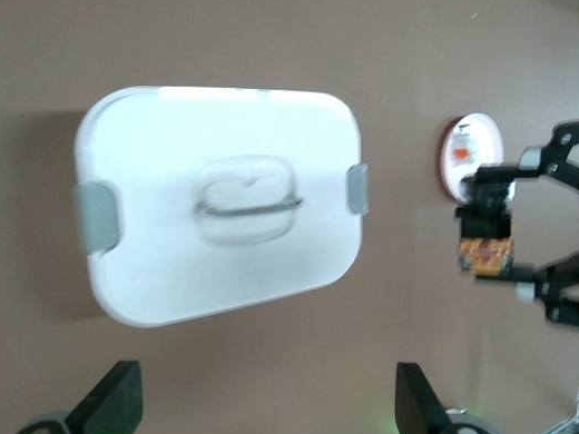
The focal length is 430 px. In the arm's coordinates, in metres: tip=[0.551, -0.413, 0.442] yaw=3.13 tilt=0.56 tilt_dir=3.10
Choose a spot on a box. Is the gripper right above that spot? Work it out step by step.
Box: at (159, 252)
Spot straight below the gripper: (120, 263)
Gap right in the image ≈ 0.038 m
Gap up in the image ≈ 0.007 m
Image right, in the arm's axes = (cos(yaw), sin(yaw)) = (cos(3.13), sin(3.13)) = (-1.000, 0.012)
Image up, in the arm's axes = (-sin(yaw), cos(yaw)) = (-0.012, -1.000)
Move = gap right × image right + gap up × image up = 0.038 × (-1.000, 0.012) + 0.007 × (-0.012, -1.000) = (-0.038, -0.007) m
Target = tip + move = (0.551, -0.413) + (-0.038, -0.007) = (0.513, -0.420) m
Distance to move = √((-0.038)² + (-0.007)²) = 0.039 m
Lined up (within 0.02 m)? 0.039 ≥ 0.02, so no
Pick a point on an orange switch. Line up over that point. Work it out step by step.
Orange switch: at (487, 254)
Spot straight below the gripper: (120, 263)
Gap right in the image ≈ 0.173 m
Gap up in the image ≈ 0.028 m
Image right, in the arm's axes = (cos(yaw), sin(yaw)) = (cos(3.13), sin(3.13)) = (-1.000, 0.012)
Image up, in the arm's axes = (-sin(yaw), cos(yaw)) = (-0.012, -1.000)
Move = gap right × image right + gap up × image up = 0.173 × (-1.000, 0.012) + 0.028 × (-0.012, -1.000) = (-0.173, -0.026) m
Target = tip + move = (0.551, -0.413) + (-0.173, -0.026) = (0.378, -0.439) m
Distance to move = √((-0.173)² + (-0.026)²) = 0.175 m
Lined up already (within 0.02 m)? 0.175 ≥ 0.02, so no
